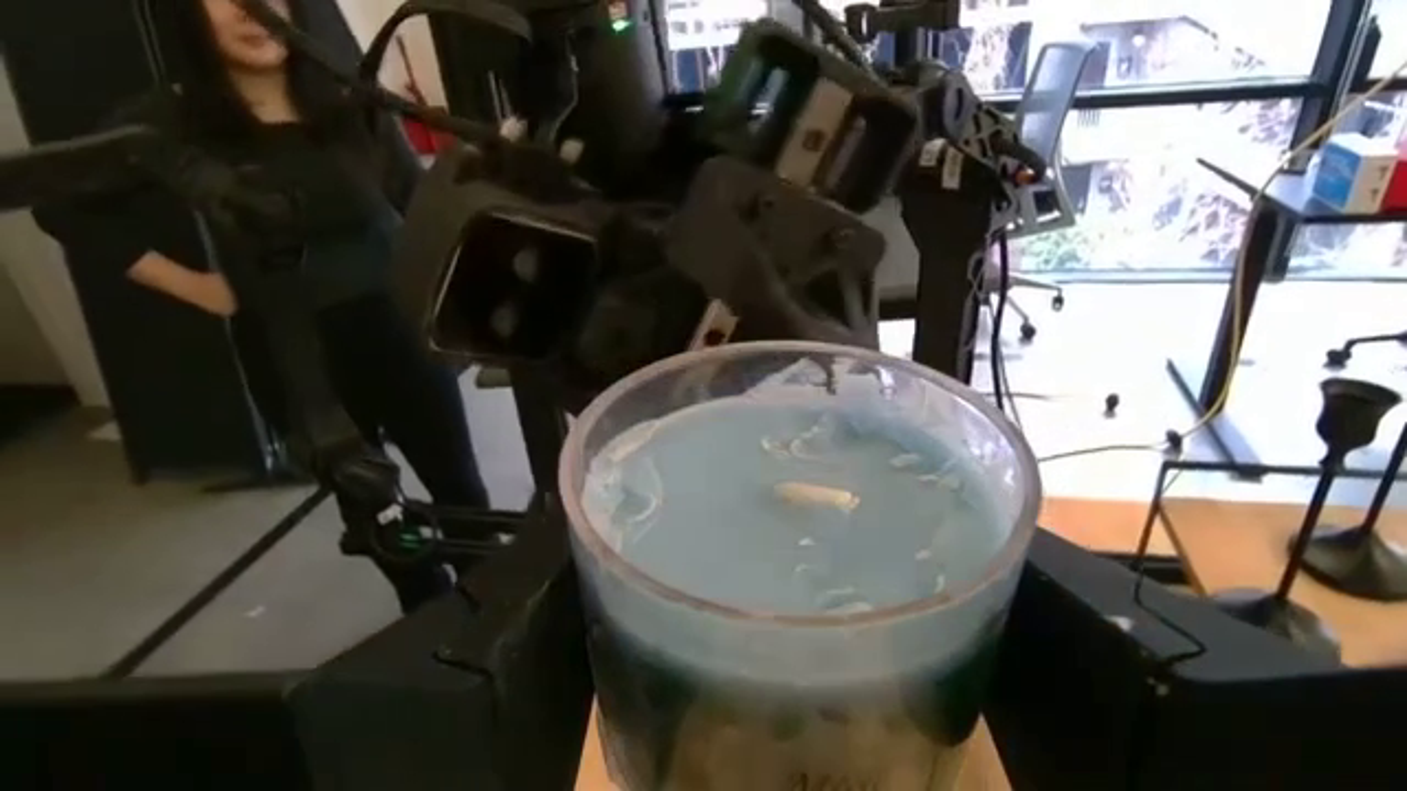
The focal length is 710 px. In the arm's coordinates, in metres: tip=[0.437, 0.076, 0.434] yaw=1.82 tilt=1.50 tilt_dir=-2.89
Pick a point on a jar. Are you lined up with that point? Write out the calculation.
Jar: pixel (796, 548)
Spot straight below the gripper: (785, 517)
Offset right in the image ≈ 0.000 m
Offset up in the image ≈ -0.029 m
Image right, in the arm's axes = (cos(yaw), sin(yaw)) = (cos(1.82), sin(1.82)) = (-0.247, 0.969)
Image up, in the arm's axes = (-sin(yaw), cos(yaw)) = (-0.969, -0.247)
Move = offset right × image right + offset up × image up = 0.000 × (-0.247, 0.969) + (-0.029) × (-0.969, -0.247) = (0.028, 0.007) m
New position = tip + move = (0.437, 0.076) + (0.028, 0.007) = (0.465, 0.083) m
Length of the move = √(0.028² + 0.007²) = 0.029 m
Lined up (within 0.02 m)? 0.029 ≥ 0.02, so no
